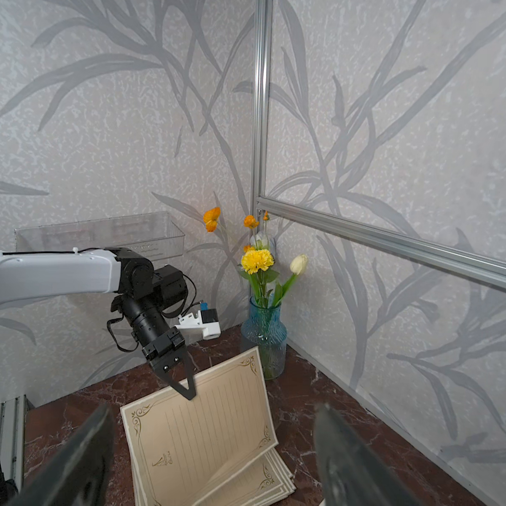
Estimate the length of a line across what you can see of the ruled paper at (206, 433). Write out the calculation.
Actual size ≈ 26.3 cm
Endpoints: (132, 467), (268, 406)
Apparent size = sqrt((268 - 132)^2 + (467 - 406)^2) = 149 px
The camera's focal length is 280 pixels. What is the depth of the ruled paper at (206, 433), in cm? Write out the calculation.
Distance from the camera = focal length * actual size / apparent size = 280 * 26.3 / 149 = 49.4 cm
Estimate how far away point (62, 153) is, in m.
0.616
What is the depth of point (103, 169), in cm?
66.6
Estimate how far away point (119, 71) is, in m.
0.622
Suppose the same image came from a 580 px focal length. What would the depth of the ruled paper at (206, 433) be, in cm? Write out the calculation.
Distance from the camera = focal length * actual size / apparent size = 580 * 26.3 / 149 = 102.4 cm
